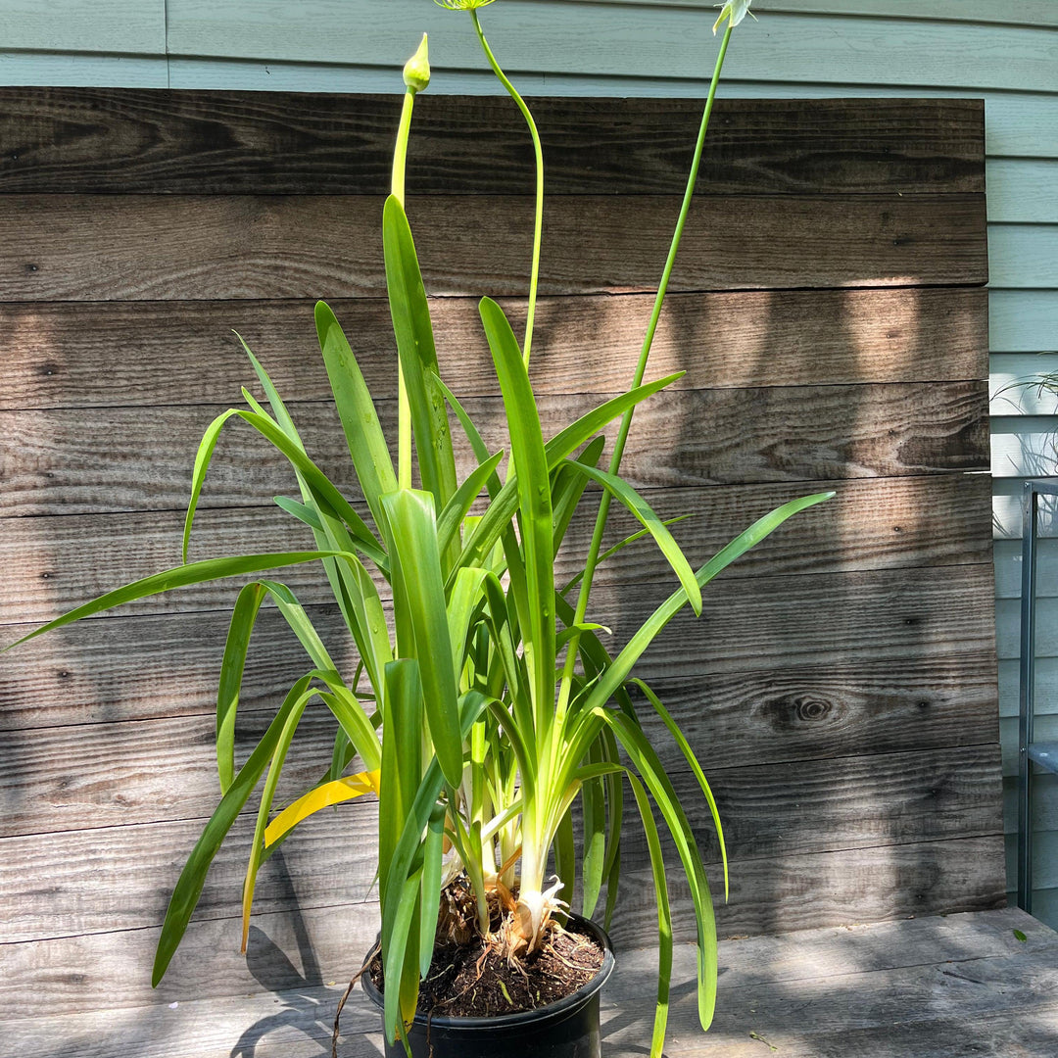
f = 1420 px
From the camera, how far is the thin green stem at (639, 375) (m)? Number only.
1.62
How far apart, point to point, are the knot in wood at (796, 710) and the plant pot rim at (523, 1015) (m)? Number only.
0.78
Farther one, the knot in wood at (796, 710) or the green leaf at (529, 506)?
knot in wood
